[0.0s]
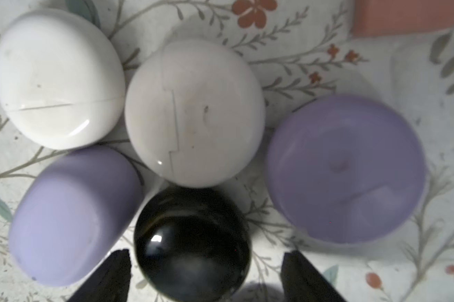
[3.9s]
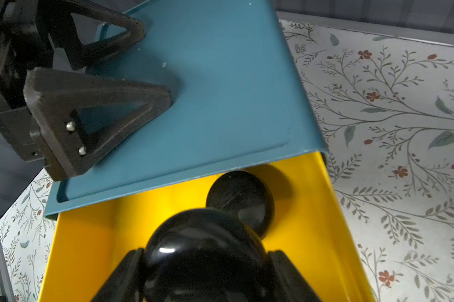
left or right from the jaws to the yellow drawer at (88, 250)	left
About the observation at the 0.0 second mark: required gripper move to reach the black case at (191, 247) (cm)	0.7 left; 1.1 up; 0.2 back
